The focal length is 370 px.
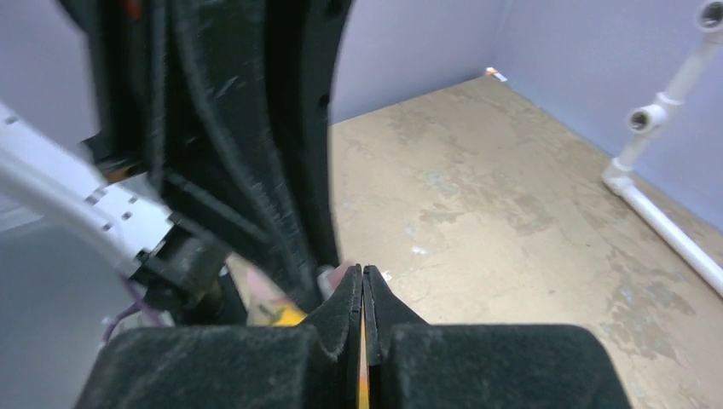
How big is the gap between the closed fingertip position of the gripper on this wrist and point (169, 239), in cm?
28.3

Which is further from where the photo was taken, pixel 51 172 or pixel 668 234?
pixel 668 234

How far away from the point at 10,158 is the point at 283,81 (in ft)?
1.044

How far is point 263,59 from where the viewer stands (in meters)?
0.115

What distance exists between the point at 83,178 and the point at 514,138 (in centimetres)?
68.5

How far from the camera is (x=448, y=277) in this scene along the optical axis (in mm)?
518

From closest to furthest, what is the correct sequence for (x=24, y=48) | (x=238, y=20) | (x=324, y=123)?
(x=238, y=20) → (x=324, y=123) → (x=24, y=48)

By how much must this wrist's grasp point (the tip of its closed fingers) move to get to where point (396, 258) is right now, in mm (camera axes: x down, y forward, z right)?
(45, 386, 42)

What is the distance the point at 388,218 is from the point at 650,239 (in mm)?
419

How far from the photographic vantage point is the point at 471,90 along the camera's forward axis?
83.4 cm

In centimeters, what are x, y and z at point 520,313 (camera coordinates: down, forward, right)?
(13.9, 48.7, 20.1)

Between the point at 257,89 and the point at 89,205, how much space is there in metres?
0.305

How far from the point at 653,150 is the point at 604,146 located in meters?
0.080

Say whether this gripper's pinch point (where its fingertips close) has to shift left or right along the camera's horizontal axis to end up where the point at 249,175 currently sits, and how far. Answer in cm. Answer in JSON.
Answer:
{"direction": "left", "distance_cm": 3.5}

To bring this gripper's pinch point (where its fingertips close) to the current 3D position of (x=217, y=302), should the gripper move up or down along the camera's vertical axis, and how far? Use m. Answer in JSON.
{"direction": "down", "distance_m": 0.085}

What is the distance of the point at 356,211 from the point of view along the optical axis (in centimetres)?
58.8

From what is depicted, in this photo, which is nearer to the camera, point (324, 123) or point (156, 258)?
point (324, 123)

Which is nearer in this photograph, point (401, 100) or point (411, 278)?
point (411, 278)

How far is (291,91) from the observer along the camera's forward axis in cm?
11.9

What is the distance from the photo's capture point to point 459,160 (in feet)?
2.223

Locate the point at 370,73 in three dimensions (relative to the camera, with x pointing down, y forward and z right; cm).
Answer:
(-26.9, 73.4, 0.4)

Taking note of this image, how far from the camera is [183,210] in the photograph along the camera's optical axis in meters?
0.148

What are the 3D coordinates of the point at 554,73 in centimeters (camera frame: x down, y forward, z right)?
(-28.6, 77.5, 39.3)

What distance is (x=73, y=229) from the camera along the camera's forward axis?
1.092 feet

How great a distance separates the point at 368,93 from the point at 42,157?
56.8 cm

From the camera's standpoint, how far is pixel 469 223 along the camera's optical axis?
583 mm

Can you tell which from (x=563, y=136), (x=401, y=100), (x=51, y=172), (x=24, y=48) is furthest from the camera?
(x=401, y=100)
